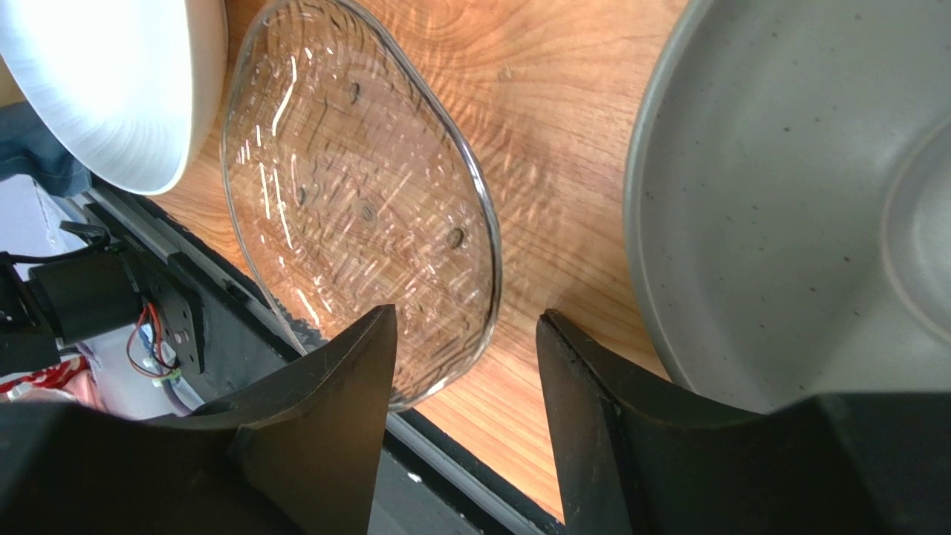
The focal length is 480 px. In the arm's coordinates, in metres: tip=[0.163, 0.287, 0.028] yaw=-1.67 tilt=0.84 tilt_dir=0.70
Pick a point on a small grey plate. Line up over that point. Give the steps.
Small grey plate: at (787, 192)
Spot straight below the gripper: (500, 302)
Error right in the picture: about 0.076 m
Error up in the picture: about 0.046 m
Picture right, in the arm's axes = (cos(yaw), sin(yaw)) = (cos(-1.67), sin(-1.67)) = (-0.099, -0.995)
Picture up, in the arm's axes = (-sin(yaw), cos(yaw)) = (0.995, -0.099)
Move = error right * picture right + error up * picture up = 0.076 * (-0.099, -0.995) + 0.046 * (0.995, -0.099) = (0.038, -0.080) m
Target = tip + move = (0.163, 0.287) + (0.038, -0.080) = (0.201, 0.207) m
Distance to move = sqrt(0.038^2 + (-0.080)^2) = 0.089 m
Lined up to begin with (within 0.02 m)? 0.089 >= 0.02, so no
